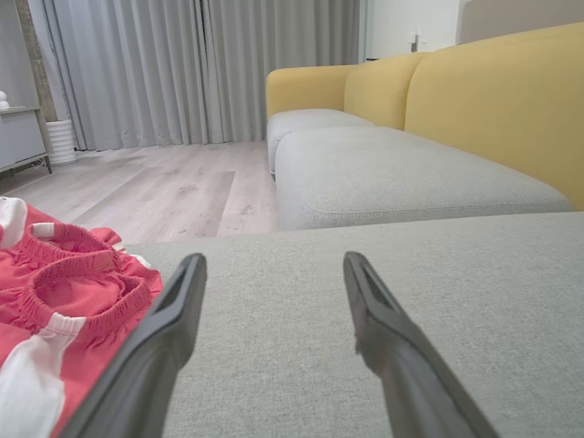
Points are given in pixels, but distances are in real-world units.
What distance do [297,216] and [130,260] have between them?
446 mm

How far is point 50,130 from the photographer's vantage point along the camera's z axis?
2.740 meters

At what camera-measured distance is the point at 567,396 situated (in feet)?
0.685

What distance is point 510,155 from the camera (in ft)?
3.135

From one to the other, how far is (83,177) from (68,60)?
5.581 feet

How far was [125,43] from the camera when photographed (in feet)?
10.974

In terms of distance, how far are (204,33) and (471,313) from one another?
3.774 meters

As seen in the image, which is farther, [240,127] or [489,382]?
[240,127]

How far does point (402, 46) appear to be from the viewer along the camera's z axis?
246.2 cm

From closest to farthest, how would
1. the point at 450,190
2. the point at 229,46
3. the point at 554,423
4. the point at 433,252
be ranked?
the point at 554,423, the point at 433,252, the point at 450,190, the point at 229,46

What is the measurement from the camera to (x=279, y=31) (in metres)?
3.457

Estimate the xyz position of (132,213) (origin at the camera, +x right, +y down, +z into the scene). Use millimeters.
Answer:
(-800, -26, 1708)

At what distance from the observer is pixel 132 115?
3.578m

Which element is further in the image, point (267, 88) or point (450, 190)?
point (267, 88)

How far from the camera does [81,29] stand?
10.696 feet

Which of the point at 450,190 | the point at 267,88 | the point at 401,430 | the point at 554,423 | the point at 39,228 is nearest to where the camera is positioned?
the point at 401,430

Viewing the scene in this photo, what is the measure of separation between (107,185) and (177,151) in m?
1.185

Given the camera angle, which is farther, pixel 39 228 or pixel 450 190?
pixel 450 190

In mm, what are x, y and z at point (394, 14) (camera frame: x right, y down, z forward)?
(733, -1463, 2576)

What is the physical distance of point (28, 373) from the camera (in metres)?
0.163

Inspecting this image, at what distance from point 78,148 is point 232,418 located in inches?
163.47

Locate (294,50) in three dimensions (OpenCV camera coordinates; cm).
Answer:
(2.6, -166.9, 352.8)

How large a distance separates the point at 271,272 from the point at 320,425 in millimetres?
175
